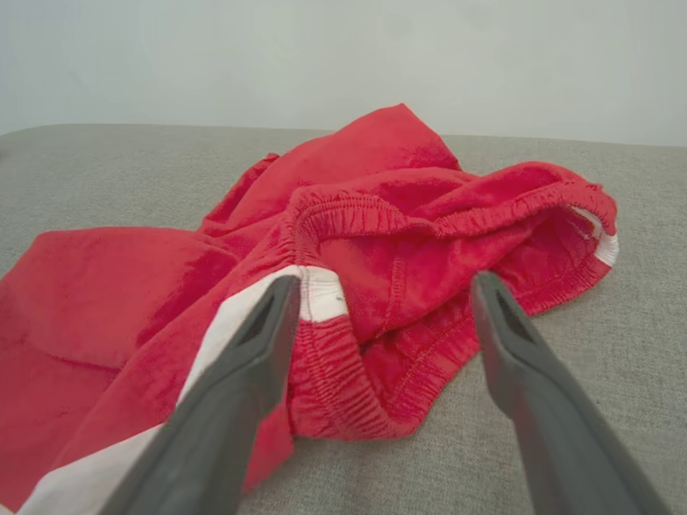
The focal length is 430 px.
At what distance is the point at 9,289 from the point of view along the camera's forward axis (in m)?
0.236

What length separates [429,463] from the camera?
161mm

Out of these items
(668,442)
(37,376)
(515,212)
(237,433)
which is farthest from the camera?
(37,376)

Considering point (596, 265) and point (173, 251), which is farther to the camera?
point (173, 251)

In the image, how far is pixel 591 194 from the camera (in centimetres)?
18.5

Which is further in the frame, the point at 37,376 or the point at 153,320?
the point at 37,376

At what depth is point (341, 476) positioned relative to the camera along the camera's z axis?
165 mm

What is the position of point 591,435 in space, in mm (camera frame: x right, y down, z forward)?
(39, 28, 60)

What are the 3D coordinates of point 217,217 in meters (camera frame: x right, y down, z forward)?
(-0.078, -0.025, 0.286)

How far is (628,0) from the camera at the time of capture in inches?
16.47

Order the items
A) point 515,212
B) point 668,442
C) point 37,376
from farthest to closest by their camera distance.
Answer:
point 37,376 > point 515,212 > point 668,442

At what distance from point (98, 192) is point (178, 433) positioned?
0.371 meters

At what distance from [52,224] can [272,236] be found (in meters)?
0.249

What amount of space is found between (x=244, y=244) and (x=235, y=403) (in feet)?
0.549

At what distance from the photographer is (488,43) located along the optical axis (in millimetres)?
499

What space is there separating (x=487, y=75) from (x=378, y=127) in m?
0.333

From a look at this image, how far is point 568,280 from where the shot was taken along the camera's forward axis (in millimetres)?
202

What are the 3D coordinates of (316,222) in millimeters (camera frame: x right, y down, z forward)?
(-11, -16, 195)

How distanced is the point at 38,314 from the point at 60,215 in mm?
170

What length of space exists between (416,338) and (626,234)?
153mm

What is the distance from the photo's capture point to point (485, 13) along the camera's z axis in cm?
48.3

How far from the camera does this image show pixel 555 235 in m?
0.212

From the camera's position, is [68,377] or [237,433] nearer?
[237,433]
